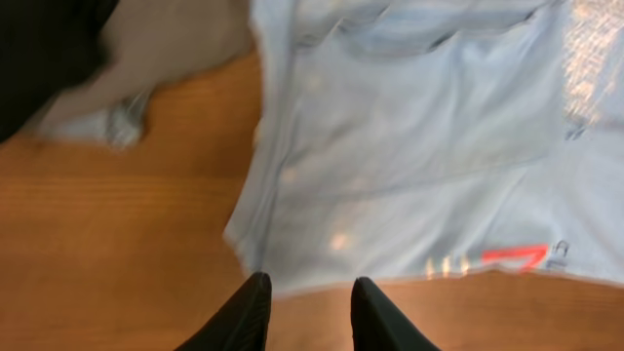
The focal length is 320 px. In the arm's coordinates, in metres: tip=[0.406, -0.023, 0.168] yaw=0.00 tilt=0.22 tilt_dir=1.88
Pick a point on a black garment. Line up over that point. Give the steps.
Black garment: pixel (53, 53)
Where the gripper would land: (327, 166)
Error right in the image ~ -0.149 m
Error up in the image ~ 0.078 m
Image right, in the arm's axes = (cos(yaw), sin(yaw)) = (cos(0.00), sin(0.00)) = (1.000, 0.000)
Image up, in the arm's axes = (-sin(yaw), cos(yaw)) = (0.000, 1.000)
Move = error right * image right + error up * image up = -0.149 * (1.000, 0.000) + 0.078 * (0.000, 1.000) = (-0.149, 0.078) m
Goal = tip + move = (0.406, -0.023) + (-0.149, 0.078) = (0.257, 0.055) m
Distance to move = sqrt((-0.149)**2 + 0.078**2) = 0.168 m
Lined up to begin with (within 0.02 m)? 0.168 >= 0.02, so no
